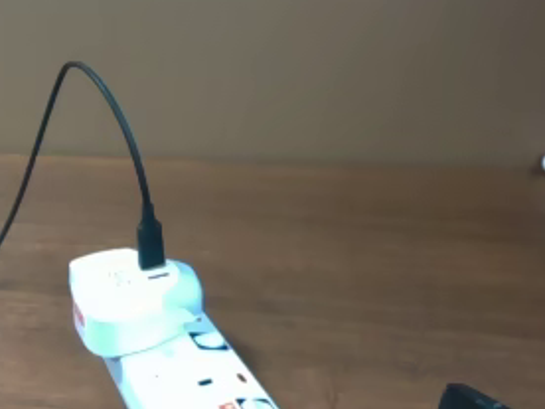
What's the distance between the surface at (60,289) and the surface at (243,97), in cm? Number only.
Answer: 28.0
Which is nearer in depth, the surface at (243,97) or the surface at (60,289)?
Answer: surface at (60,289)
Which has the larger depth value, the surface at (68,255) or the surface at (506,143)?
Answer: surface at (506,143)
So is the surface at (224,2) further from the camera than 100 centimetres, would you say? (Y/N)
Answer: N
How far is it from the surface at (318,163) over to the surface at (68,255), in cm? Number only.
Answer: 28.5
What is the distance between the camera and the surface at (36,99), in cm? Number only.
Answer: 60.2
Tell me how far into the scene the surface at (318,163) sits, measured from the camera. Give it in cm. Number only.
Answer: 65.7
